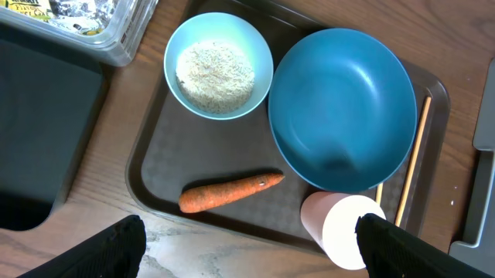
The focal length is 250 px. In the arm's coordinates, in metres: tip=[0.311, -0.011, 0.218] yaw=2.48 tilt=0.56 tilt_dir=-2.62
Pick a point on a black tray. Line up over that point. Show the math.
Black tray: at (193, 149)
Going straight down, the gripper lands at: (207, 176)
Error right in the image ≈ -0.017 m
Error up in the image ≈ 0.033 m
Image right, in the arm's axes = (cos(yaw), sin(yaw)) = (cos(2.48), sin(2.48)) = (-0.789, 0.614)
Image up, in the arm's axes = (-sin(yaw), cos(yaw)) = (-0.614, -0.789)
Move = error right × image right + error up × image up = -0.017 × (-0.789, 0.614) + 0.033 × (-0.614, -0.789) = (-0.007, -0.036) m
New position = tip + move = (0.311, -0.011) + (-0.007, -0.036) = (0.304, -0.047) m
Length of the move = √((-0.007)² + (-0.036)²) = 0.037 m
Lined up before moving (within 0.02 m)? 0.037 ≥ 0.02, so no
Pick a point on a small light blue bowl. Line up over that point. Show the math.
Small light blue bowl: at (212, 26)
Going straight down, the gripper lands at: (207, 176)
Error right in the image ≈ 0.000 m
Error up in the image ≈ 0.175 m
Image right, in the arm's axes = (cos(yaw), sin(yaw)) = (cos(2.48), sin(2.48)) = (-0.789, 0.614)
Image up, in the arm's axes = (-sin(yaw), cos(yaw)) = (-0.614, -0.789)
Move = error right × image right + error up × image up = 0.000 × (-0.789, 0.614) + 0.175 × (-0.614, -0.789) = (-0.107, -0.138) m
New position = tip + move = (0.311, -0.011) + (-0.107, -0.138) = (0.204, -0.149) m
Length of the move = √((-0.107)² + (-0.138)²) = 0.175 m
Lined up before moving (within 0.02 m)? 0.175 ≥ 0.02, so no
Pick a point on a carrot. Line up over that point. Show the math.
Carrot: at (206, 197)
Going straight down, the gripper lands at: (207, 176)
Error right in the image ≈ -0.001 m
Error up in the image ≈ -0.021 m
Image right, in the arm's axes = (cos(yaw), sin(yaw)) = (cos(2.48), sin(2.48)) = (-0.789, 0.614)
Image up, in the arm's axes = (-sin(yaw), cos(yaw)) = (-0.614, -0.789)
Move = error right × image right + error up × image up = -0.001 × (-0.789, 0.614) + (-0.021) × (-0.614, -0.789) = (0.014, 0.016) m
New position = tip + move = (0.311, -0.011) + (0.014, 0.016) = (0.325, 0.005) m
Length of the move = √(0.014² + 0.016²) = 0.021 m
Lined up before moving (within 0.02 m)? 0.021 ≥ 0.02, so no
